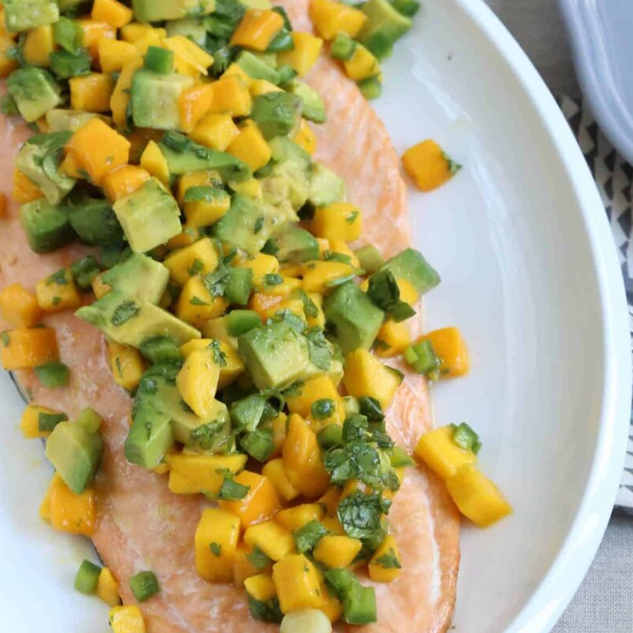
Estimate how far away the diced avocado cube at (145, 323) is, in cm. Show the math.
Edge pixels: (83, 307), (187, 341)
True size ~ 2.8 cm
Apparent size = sqrt((187 - 83)**2 + (341 - 307)**2) = 109 px
Focal length ~ 2670 px
Distance from the camera = focal length * true size / apparent size = 2670 * 2.8 / 109 = 68.6 cm
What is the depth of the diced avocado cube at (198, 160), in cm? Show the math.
Edge pixels: (161, 140), (247, 175)
True size ~ 2.5 cm
Apparent size = sqrt((247 - 161)**2 + (175 - 140)**2) = 93 px
Distance from the camera = focal length * true size / apparent size = 2670 * 2.5 / 93 = 71.8 cm
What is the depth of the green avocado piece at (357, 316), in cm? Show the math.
Edge pixels: (337, 284), (369, 349)
True size ~ 1.9 cm
Apparent size = sqrt((369 - 337)**2 + (349 - 284)**2) = 72 px
Distance from the camera = focal length * true size / apparent size = 2670 * 1.9 / 72 = 70.5 cm
